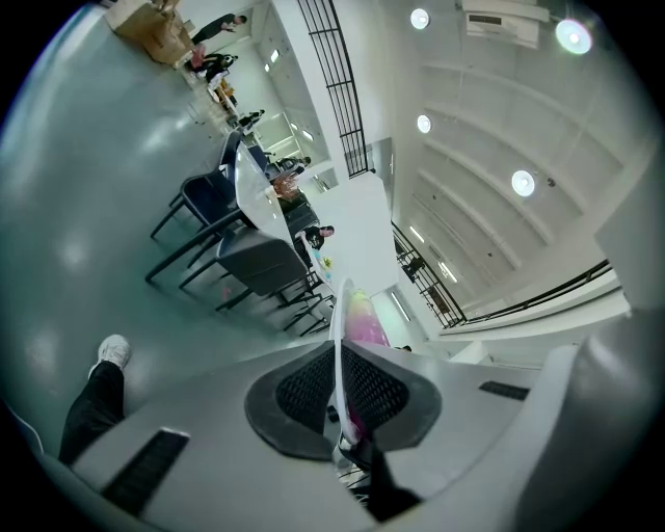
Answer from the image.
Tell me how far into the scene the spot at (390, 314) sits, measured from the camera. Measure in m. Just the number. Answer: 5.11
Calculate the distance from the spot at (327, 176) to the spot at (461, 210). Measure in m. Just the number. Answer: 5.14
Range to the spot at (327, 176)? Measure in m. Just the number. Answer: 5.45
